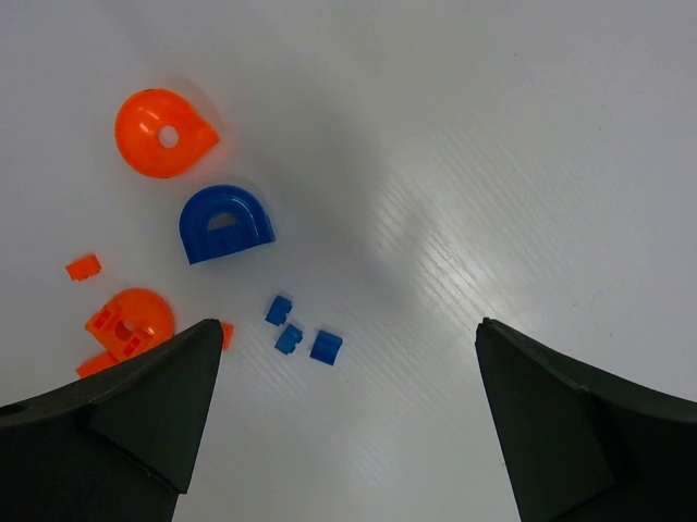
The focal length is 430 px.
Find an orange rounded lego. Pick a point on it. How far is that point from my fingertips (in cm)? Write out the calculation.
Where the fingertips would meet: pixel (348, 328), depth ≈ 14.9 cm
Orange rounded lego: pixel (163, 136), depth ≈ 24.4 cm
Forward = object depth − fingertip depth = 24.4 − 14.9 = 9.5 cm
Right of the fingertips ≈ -10.7 cm
Down from the fingertips ≈ -9.6 cm
Distance = √(forward² + right² + down²) = √(9.5² + (-10.7)² + (-9.6)²) = 17.2 cm
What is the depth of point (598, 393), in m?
0.08
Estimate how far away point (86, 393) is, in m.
0.08
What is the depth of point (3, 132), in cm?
24.8
